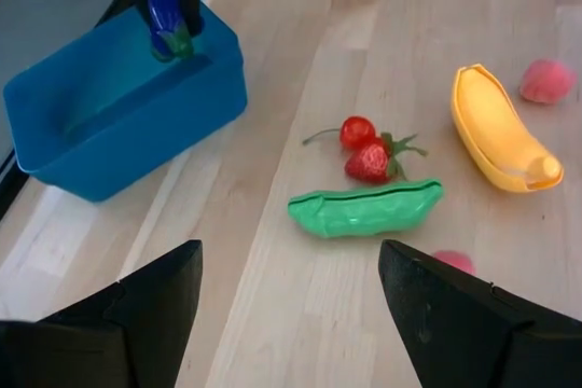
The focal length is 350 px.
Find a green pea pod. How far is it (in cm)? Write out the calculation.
Position in the image: (362, 211)
Edges: (293, 218), (435, 203)
Apparent size = sqrt((435 - 293)**2 + (218 - 203)**2) = 143 px
True size ~ 8.4 cm
Depth = focal length * true size / apparent size = 350 * 8.4 / 143 = 20.6 cm
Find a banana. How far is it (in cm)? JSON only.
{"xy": [520, 166], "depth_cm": 19.4}
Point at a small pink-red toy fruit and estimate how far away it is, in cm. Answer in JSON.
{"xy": [549, 80], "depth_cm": 23.2}
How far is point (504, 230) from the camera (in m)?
0.210
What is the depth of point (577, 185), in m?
0.214
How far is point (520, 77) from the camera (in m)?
0.261
